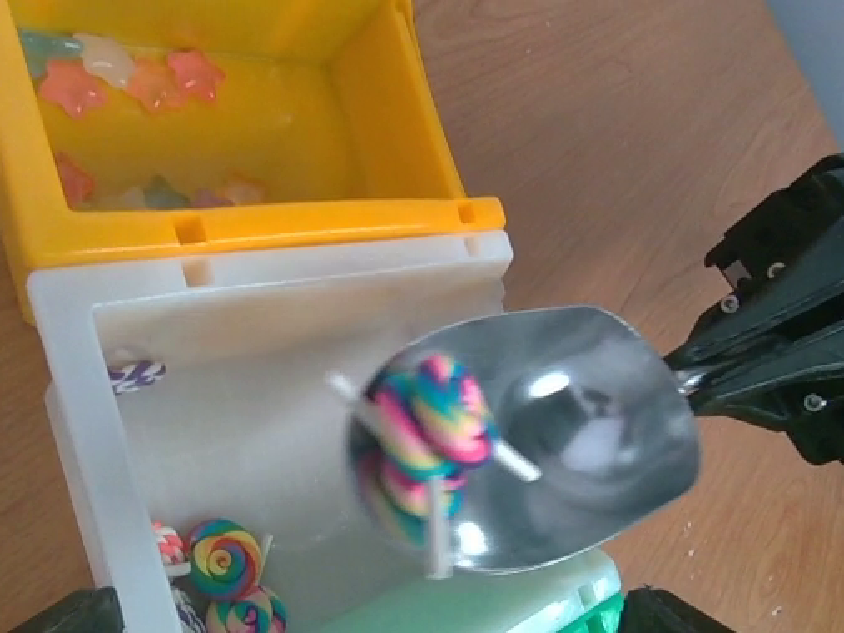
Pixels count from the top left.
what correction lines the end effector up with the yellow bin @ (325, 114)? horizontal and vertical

2.1 centimeters to the left, 6.4 centimeters up

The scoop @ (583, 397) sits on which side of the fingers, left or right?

right

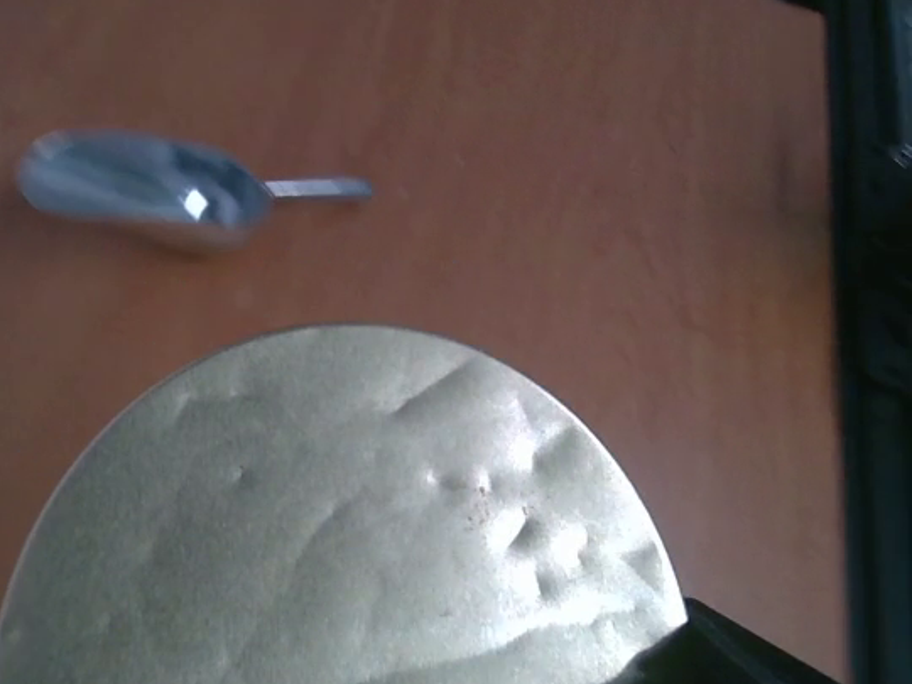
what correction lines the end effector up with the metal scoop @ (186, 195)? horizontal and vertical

9.4 centimeters to the left, 2.6 centimeters up

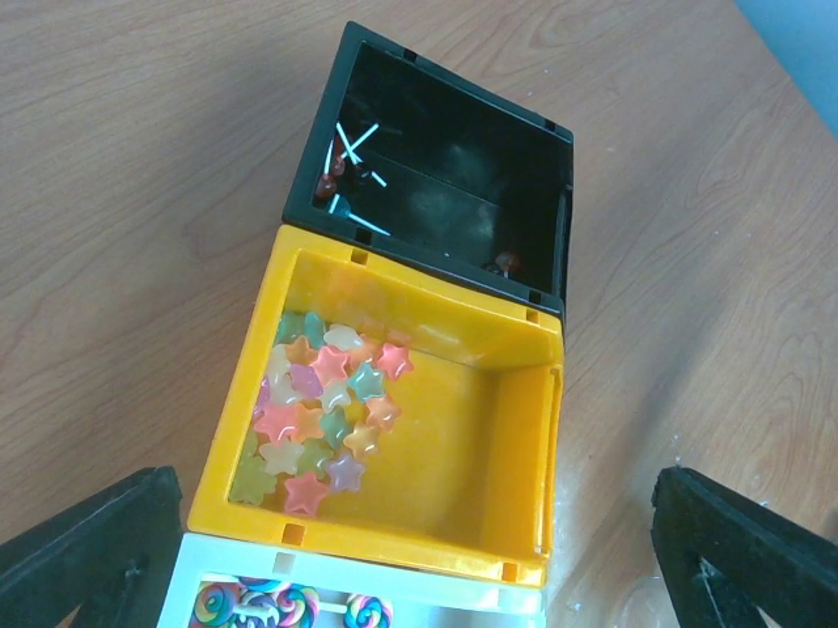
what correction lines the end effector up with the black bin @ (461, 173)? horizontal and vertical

2.8 centimeters to the right, 1.6 centimeters up

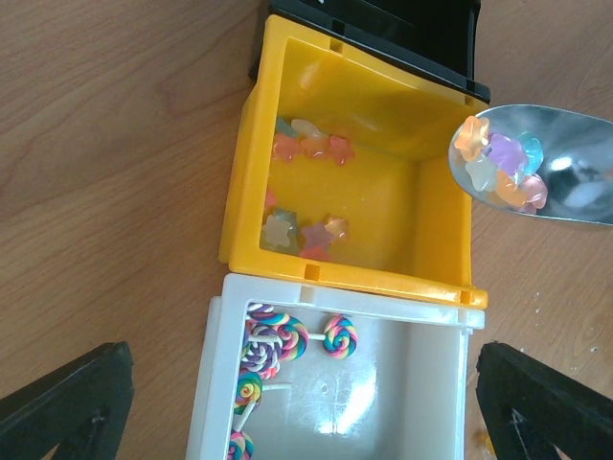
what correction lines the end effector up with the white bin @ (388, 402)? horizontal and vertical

5.7 centimeters to the right, 14.3 centimeters down

